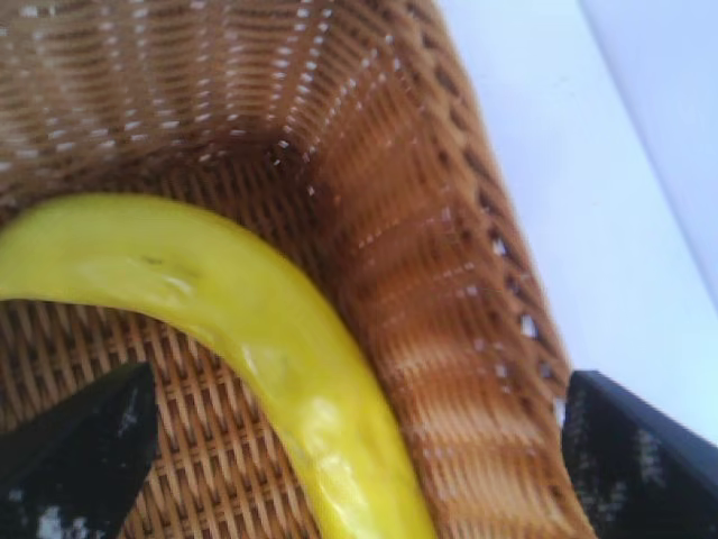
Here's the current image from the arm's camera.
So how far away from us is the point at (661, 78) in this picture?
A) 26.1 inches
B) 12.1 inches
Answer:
B
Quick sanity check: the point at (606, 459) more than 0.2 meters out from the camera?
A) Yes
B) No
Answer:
B
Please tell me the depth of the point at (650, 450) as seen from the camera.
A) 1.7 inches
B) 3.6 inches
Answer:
B
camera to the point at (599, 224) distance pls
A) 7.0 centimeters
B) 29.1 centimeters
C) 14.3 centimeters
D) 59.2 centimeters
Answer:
B
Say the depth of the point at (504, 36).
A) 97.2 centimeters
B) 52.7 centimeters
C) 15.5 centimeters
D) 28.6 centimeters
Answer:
D
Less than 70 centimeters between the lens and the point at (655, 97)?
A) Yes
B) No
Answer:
A
